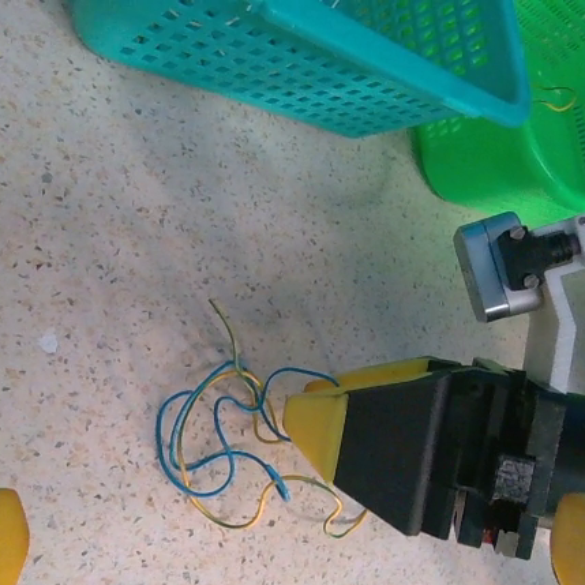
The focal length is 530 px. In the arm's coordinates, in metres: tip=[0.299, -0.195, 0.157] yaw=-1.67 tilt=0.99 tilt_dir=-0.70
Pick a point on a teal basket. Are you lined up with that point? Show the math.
Teal basket: at (338, 51)
Going straight down, the gripper lands at: (37, 497)
Error right in the image: about 0.057 m
Error up in the image: about 0.164 m
Image right, in the arm's axes = (cos(yaw), sin(yaw)) = (cos(-1.67), sin(-1.67)) = (-0.099, -0.995)
Image up, in the arm's axes = (-sin(yaw), cos(yaw)) = (0.995, -0.099)
Move = error right * image right + error up * image up = 0.057 * (-0.099, -0.995) + 0.164 * (0.995, -0.099) = (0.158, -0.073) m
New position = tip + move = (0.299, -0.195) + (0.158, -0.073) = (0.457, -0.268) m
Length of the move = sqrt(0.158^2 + (-0.073)^2) = 0.174 m
Lined up (within 0.02 m)? 0.174 >= 0.02, so no
